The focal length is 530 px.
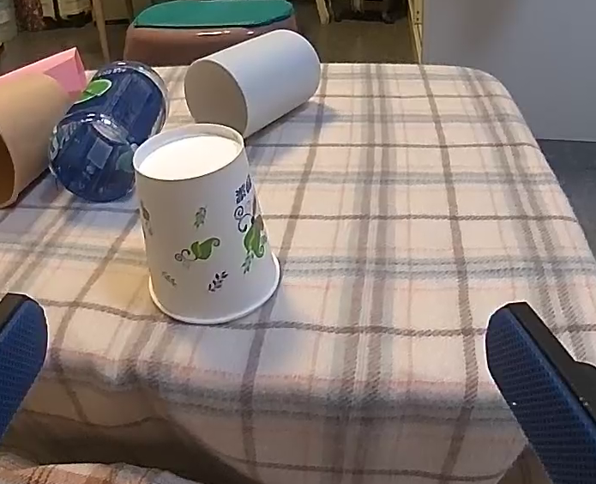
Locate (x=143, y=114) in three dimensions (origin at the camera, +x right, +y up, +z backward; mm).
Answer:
(-111, 90, -361)

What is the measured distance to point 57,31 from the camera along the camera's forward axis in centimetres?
259.5

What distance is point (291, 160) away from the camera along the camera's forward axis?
0.390m

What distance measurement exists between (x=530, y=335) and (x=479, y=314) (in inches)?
6.64

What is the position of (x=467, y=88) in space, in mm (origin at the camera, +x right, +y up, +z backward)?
(164, 141, -472)

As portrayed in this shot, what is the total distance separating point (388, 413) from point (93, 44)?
8.468 feet

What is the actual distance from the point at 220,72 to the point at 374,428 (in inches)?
10.63

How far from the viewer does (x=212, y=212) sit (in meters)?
0.234

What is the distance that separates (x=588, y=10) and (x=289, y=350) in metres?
1.342

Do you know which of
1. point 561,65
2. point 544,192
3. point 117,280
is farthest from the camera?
point 561,65

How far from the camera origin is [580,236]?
11.76 inches

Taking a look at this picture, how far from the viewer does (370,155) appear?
1.274ft

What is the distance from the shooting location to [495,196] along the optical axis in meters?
0.338

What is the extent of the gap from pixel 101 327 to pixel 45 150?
0.171 m

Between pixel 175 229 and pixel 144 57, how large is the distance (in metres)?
0.768

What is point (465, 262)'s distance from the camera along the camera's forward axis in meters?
0.289

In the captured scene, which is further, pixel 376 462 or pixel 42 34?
pixel 42 34

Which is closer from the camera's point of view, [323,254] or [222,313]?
[222,313]

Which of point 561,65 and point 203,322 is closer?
point 203,322

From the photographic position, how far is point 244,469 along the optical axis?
27.2 cm

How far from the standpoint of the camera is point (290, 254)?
12.09 inches

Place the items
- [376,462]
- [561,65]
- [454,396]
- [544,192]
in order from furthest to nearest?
[561,65], [544,192], [376,462], [454,396]

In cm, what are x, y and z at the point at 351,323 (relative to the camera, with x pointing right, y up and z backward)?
(2.6, -4.1, -26.1)
